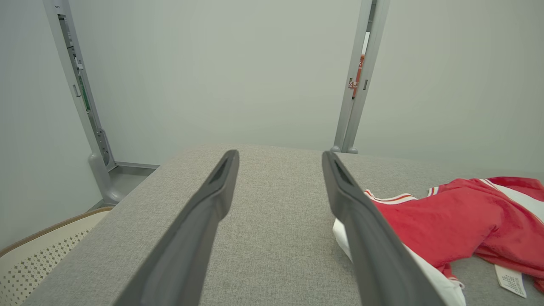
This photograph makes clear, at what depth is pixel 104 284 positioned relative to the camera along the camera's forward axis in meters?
0.208

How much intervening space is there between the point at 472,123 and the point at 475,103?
76mm

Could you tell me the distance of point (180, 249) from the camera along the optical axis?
0.060m

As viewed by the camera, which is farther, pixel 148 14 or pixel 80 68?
pixel 80 68

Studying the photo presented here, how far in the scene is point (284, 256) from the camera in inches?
9.60

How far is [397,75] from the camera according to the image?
68.5 centimetres

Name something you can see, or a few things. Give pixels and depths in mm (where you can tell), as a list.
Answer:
- perforated cream basket (38,254)
- garment (459,216): 245 mm

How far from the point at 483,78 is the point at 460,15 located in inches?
9.09

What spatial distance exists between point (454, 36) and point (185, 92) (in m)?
0.905

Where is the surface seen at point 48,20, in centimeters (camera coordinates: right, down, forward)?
(-54.7, -31.0, 46.9)

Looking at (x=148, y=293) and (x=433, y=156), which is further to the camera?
(x=433, y=156)

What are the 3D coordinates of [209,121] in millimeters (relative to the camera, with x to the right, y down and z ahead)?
(-243, -98, 808)

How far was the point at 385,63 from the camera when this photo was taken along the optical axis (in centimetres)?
67.2

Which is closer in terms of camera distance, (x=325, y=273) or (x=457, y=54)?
(x=325, y=273)

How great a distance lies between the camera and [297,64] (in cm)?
69.5

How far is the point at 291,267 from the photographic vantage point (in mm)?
232

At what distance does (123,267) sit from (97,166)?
59.4cm

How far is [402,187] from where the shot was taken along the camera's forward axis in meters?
0.366
